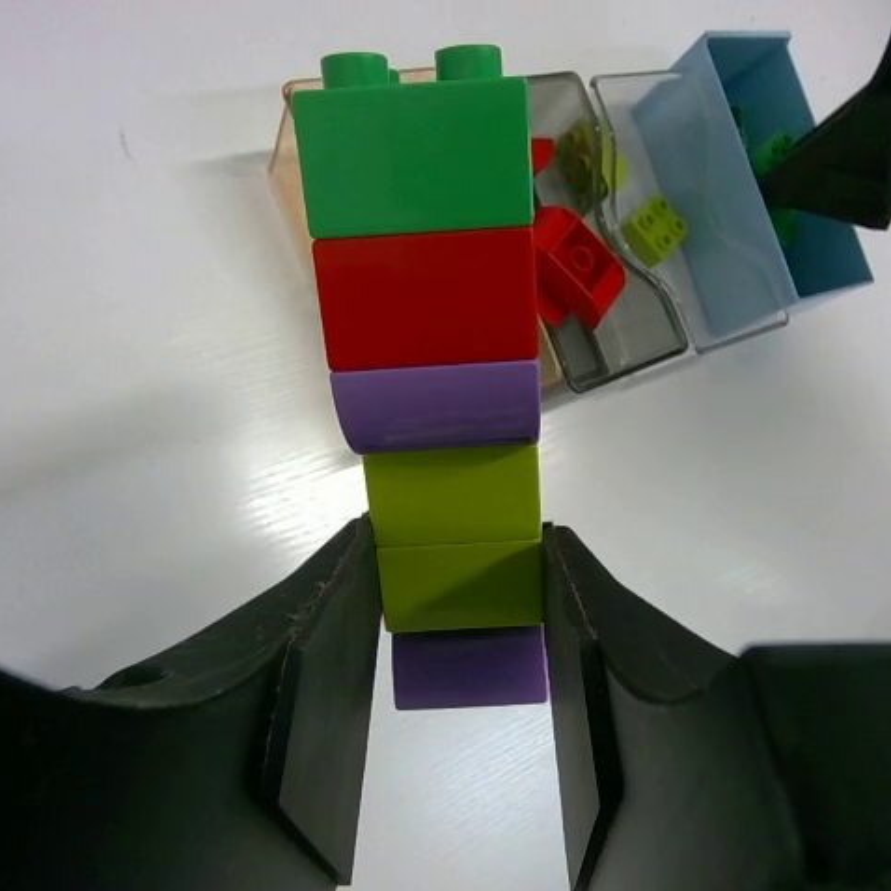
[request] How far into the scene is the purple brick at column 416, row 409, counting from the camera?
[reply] 11.3 cm
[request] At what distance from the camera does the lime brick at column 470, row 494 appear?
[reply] 13.0 cm
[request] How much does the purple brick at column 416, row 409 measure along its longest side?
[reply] 3.1 cm
